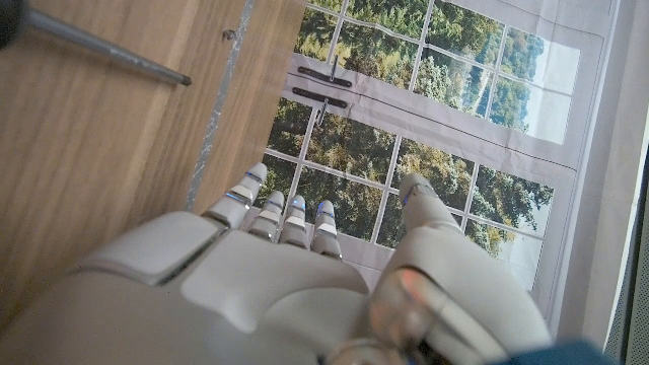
The depth of the spot at pixel (321, 168) is 49.4 centimeters.
From the look of it, the spot at pixel (567, 69) is 55.9 centimeters from the camera.
Comparing the spot at pixel (508, 223) and the spot at pixel (197, 68), the smaller distance from the camera belongs to the spot at pixel (197, 68).
The spot at pixel (193, 134) appears at a camera distance of 19.6 centimeters.
As the crow flies, the spot at pixel (567, 69) to the spot at pixel (508, 223) is 38.9 centimeters.
Of the spot at pixel (370, 86) and the spot at pixel (162, 210), the one farther from the camera is the spot at pixel (370, 86).
